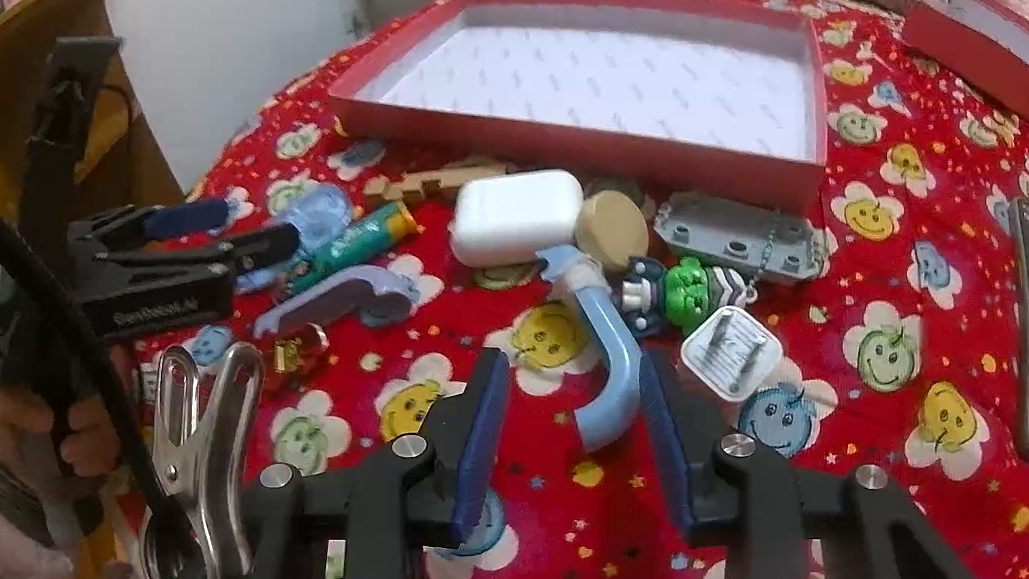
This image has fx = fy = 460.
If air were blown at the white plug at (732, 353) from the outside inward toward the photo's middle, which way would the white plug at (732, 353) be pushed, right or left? left
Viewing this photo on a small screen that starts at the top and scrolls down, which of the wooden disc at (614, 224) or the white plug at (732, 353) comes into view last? the white plug
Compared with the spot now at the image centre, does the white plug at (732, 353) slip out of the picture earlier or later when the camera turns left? earlier
